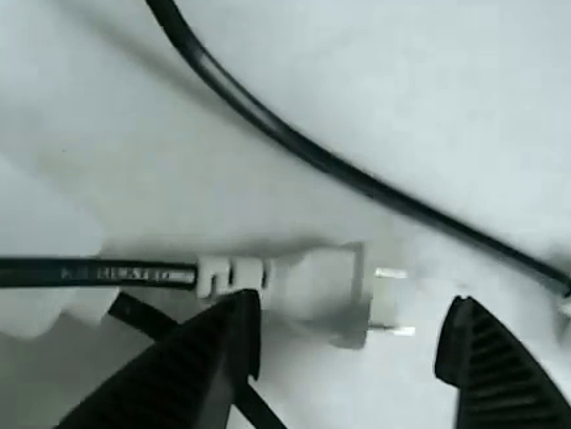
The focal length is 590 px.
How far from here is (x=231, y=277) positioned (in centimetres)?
13.7

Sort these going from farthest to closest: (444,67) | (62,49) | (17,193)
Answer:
(444,67), (62,49), (17,193)

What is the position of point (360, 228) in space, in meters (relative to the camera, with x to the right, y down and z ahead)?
(0.019, 0.004, 0.151)

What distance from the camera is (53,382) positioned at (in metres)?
0.127

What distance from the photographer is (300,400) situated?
139 mm

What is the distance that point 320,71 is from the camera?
157mm

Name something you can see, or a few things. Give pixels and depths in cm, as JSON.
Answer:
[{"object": "outlet socket", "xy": [1, 238], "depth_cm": 11.5}, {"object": "two-prong plug", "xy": [324, 287], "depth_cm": 13.9}]

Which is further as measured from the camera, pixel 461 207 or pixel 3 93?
pixel 461 207

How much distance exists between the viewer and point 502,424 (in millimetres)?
91

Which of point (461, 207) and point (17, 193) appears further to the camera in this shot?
point (461, 207)

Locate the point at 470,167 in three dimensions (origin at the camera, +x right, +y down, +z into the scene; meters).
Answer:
(0.050, -0.013, 0.162)

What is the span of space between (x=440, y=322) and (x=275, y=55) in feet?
0.262

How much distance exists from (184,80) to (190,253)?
0.140ft

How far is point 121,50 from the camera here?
5.69 inches

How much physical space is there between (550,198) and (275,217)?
0.079m

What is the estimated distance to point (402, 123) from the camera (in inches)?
6.29

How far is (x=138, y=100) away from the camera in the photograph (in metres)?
0.143

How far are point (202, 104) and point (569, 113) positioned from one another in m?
0.106
